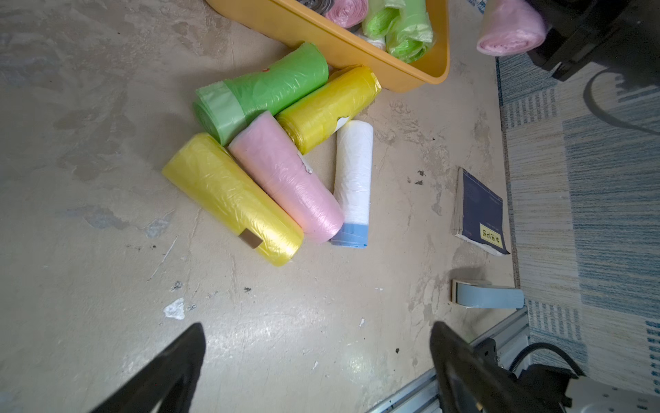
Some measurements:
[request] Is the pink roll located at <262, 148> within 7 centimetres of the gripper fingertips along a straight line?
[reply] no
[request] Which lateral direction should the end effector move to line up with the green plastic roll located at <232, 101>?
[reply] left
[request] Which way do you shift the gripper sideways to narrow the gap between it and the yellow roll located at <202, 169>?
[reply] left
